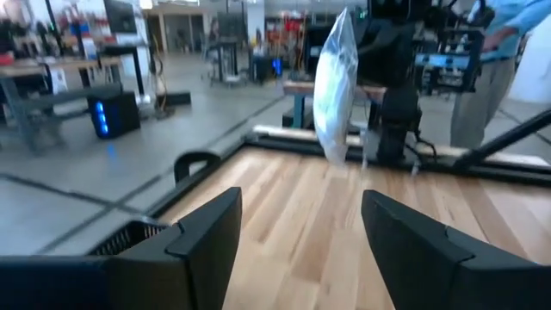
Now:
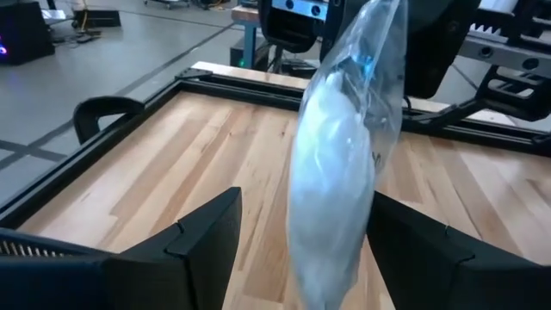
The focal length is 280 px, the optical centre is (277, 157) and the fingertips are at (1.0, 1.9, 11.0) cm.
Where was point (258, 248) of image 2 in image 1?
[302, 250]
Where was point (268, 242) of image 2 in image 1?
[309, 247]
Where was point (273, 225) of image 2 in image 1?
[313, 236]
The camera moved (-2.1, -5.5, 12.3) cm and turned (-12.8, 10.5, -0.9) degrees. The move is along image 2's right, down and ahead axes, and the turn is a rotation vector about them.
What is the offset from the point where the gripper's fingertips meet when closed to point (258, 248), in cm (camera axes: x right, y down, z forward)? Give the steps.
In image 1: (302, 250)
Lens distortion: small
Without the rotation = (302, 250) rotated by (12.8, -10.5, 0.9) degrees = (249, 184)
Shift in y = 184 − 248 = -64 px
Pixels from centre = 184 − 157 = 27 px
Depth = (focal length × move down − pixels from centre × move ahead) / shift = (280 × (-5.5) − 27 × 12.3) / (-64) = (-1540 − 332.1) / (-64) = -1872.1 / (-64) = 29.3 cm
Right of the camera = (x − centre x) × depth / focal length = (258 − 277) × 29.3 / 280 = -2.0 cm
Down from the camera = (y − centre y) × depth / focal length = (248 − 157) × 29.3 / 280 = 9.5 cm
From the fingertips = (right, down, depth) − fingertips = (-2.0, 9.5, 29.3) − (1.0, 1.9, 11.0) = (-3.0, 7.6, 18.3) cm
If I closed now, would that point be between the fingertips? no
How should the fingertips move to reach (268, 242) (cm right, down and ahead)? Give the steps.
In image 1: (309, 247)
Lens distortion: small
Without the rotation = (309, 247) rotated by (12.8, -10.5, 0.9) degrees = (256, 181)
Shift in y = 181 − 242 = -61 px
Pixels from centre = 181 − 157 = 24 px
Depth = (focal length × move down − pixels from centre × move ahead) / shift = (280 × (-5.5) − 24 × 12.3) / (-61) = (-1540 − 295.2) / (-61) = -1835.2 / (-61) = 30.1 cm
Right of the camera = (x − centre x) × depth / focal length = (268 − 277) × 30.1 / 280 = -1.0 cm
Down from the camera = (y − centre y) × depth / focal length = (242 − 157) × 30.1 / 280 = 9.1 cm
From the fingertips = (right, down, depth) − fingertips = (-1.0, 9.1, 30.1) − (1.0, 1.9, 11.0) = (-2.0, 7.2, 19.1) cm
If I closed now, would that point be between the fingertips? no
